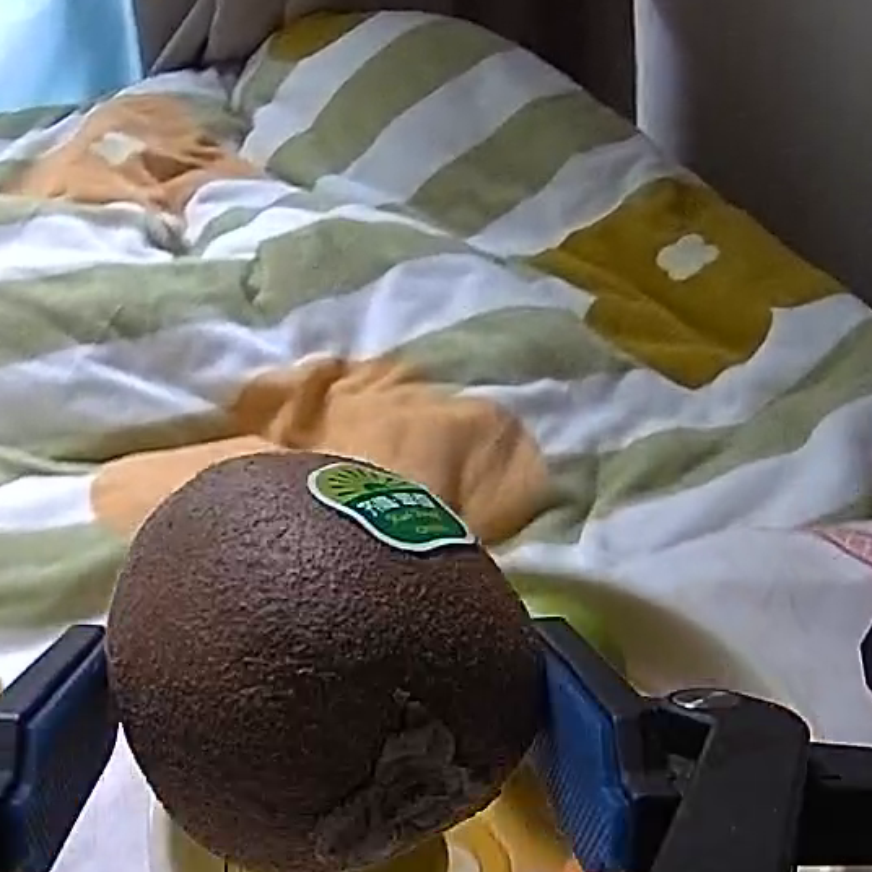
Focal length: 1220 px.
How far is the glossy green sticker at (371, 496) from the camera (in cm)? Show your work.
Real size ~ 1.9 cm
Endpoints: (317, 466), (460, 547)
Apparent size = sqrt((460 - 317)**2 + (547 - 466)**2) = 164 px
Depth = focal length * real size / apparent size = 1220 * 1.9 / 164 = 14.1 cm
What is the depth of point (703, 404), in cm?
80.2
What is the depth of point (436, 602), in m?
0.125
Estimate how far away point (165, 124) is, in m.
1.201
